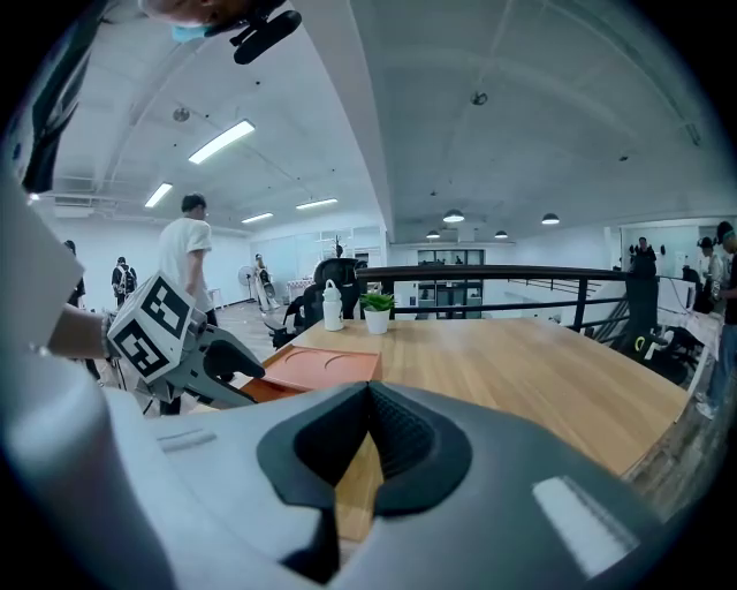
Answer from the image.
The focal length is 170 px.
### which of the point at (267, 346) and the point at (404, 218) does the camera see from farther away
The point at (404, 218) is the more distant one.

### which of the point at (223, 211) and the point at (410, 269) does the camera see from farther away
The point at (223, 211) is the more distant one.

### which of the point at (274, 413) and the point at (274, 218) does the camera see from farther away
The point at (274, 218) is the more distant one.

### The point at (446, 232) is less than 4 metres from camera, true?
no

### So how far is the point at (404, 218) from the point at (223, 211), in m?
roughly 6.29 metres

